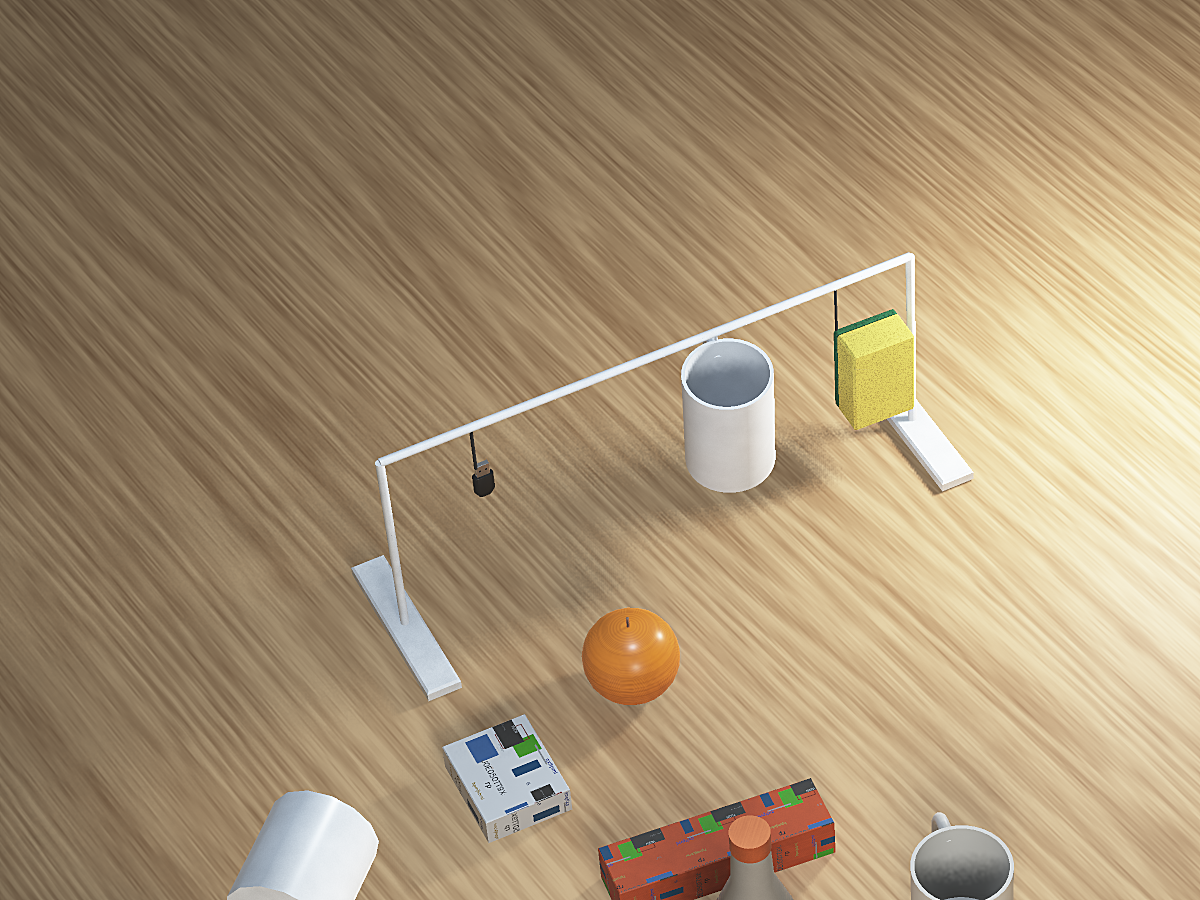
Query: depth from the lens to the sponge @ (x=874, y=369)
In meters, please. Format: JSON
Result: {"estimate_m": 3.18}
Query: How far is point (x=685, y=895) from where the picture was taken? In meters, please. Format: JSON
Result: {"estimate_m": 2.96}
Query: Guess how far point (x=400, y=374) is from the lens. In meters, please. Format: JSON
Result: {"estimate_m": 3.40}
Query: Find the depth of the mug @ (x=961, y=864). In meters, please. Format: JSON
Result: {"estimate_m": 2.92}
